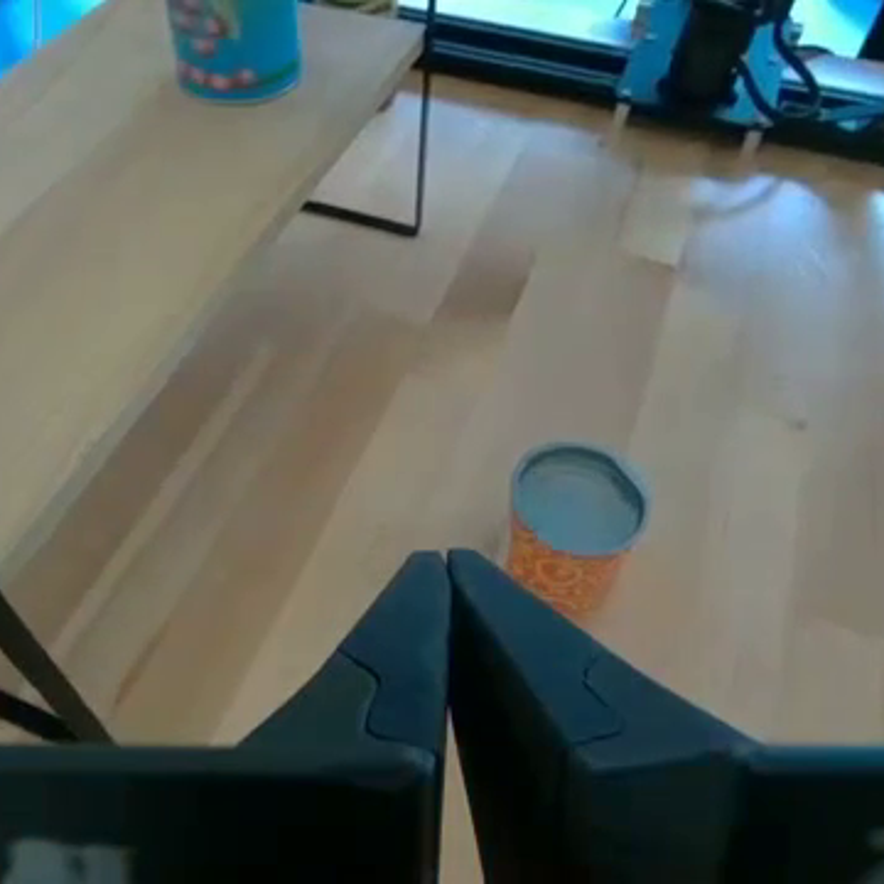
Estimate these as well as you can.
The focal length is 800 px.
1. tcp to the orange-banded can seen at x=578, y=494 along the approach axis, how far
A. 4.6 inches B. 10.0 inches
B
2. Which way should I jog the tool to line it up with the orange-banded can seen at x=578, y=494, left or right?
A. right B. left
A
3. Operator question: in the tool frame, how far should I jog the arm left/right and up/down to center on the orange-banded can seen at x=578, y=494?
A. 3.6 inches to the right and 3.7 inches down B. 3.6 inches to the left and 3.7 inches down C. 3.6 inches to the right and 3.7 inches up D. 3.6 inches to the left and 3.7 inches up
A
